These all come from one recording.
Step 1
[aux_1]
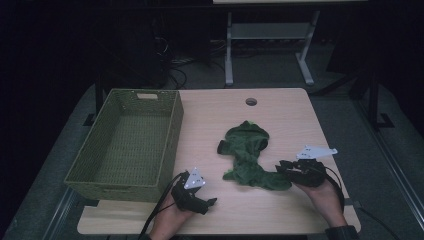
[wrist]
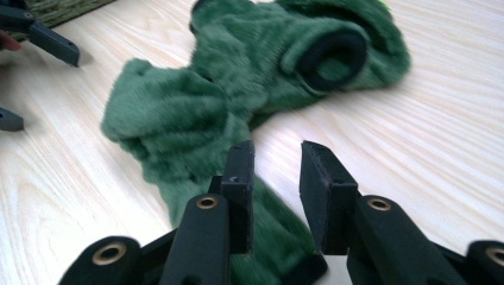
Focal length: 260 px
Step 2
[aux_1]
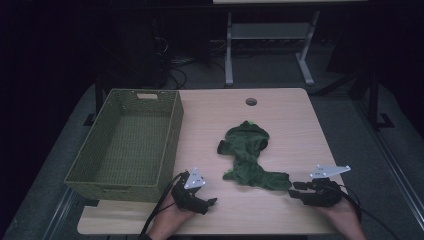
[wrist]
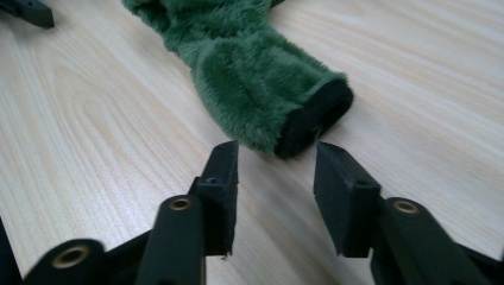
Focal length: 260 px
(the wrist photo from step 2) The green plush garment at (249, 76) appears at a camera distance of 5.0 in.
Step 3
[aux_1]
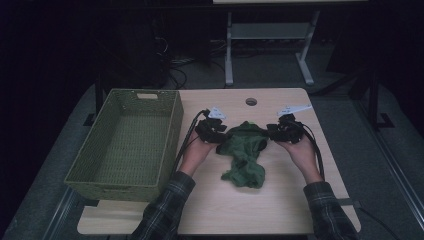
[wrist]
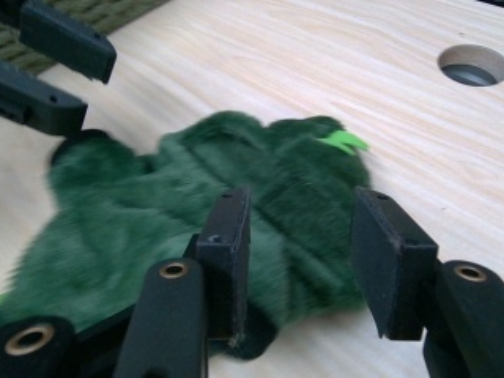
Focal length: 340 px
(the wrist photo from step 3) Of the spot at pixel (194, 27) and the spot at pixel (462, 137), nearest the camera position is the spot at pixel (462, 137).
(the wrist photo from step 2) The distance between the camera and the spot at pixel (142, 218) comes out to 5.0 in.
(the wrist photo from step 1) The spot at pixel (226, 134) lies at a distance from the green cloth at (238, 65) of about 2.0 in.
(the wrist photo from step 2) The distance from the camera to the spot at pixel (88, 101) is 6.8 in.
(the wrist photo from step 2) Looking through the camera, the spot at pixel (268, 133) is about 4.5 in away.
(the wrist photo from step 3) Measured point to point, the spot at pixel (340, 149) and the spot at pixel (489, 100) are 5.3 in apart.
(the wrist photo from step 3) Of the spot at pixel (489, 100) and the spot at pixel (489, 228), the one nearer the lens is the spot at pixel (489, 228).
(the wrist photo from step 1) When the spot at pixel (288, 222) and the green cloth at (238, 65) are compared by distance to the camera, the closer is the spot at pixel (288, 222).
